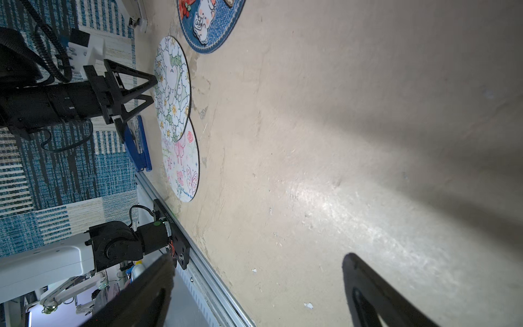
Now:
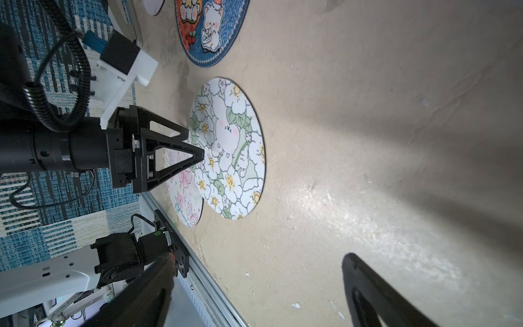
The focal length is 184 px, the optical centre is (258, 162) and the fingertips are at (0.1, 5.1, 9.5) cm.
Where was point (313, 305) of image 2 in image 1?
[328, 306]
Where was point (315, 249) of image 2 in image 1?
[335, 249]
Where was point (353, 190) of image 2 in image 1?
[388, 189]
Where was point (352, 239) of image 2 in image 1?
[380, 241]
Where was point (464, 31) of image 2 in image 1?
out of view
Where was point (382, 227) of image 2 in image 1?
[419, 230]
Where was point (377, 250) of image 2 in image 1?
[410, 254]
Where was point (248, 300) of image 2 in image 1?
[254, 297]
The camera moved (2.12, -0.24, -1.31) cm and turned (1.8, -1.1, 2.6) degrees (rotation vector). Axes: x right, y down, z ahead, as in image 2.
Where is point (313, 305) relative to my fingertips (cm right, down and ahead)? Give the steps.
Match in image 1: (328, 306)
Lens distortion: small
Corrected for the turn = (328, 306) rotated by (-1.8, 1.1, -2.6) degrees = (341, 313)
Shift in x = 341 - 313 = 28 px
Pixels from centre = 341 - 258 = 83 px
Depth = (focal length * move right - pixels from centre * move ahead) / shift = (184 * 2.12 - 83 * (-1.31)) / 28 = (390.08 - (-108.73)) / 28 = 498.81 / 28 = 17.8 cm
Right of the camera ~ 5.4 cm
Down from the camera ~ 12.9 cm
Offset = (right, down, depth) - fingertips = (5.4, 12.9, 17.8) - (0.1, 5.1, 9.5) = (5.3, 7.8, 8.3) cm
Between the fingers? no
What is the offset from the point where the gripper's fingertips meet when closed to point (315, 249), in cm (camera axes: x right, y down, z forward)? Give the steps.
Match in image 1: (335, 249)
Lens distortion: small
Corrected for the turn = (335, 249) rotated by (-1.8, 1.1, -2.6) degrees = (345, 253)
Shift in x = 345 - 315 = 30 px
Pixels from centre = 345 - 258 = 87 px
Depth = (focal length * move right - pixels from centre * move ahead) / shift = (184 * 2.12 - 87 * (-1.31)) / 30 = (390.08 - (-113.97)) / 30 = 504.05 / 30 = 16.8 cm
Right of the camera ~ 5.2 cm
Down from the camera ~ 7.4 cm
Offset = (right, down, depth) - fingertips = (5.2, 7.4, 16.8) - (0.1, 5.1, 9.5) = (5.1, 2.3, 7.3) cm
Between the fingers? no
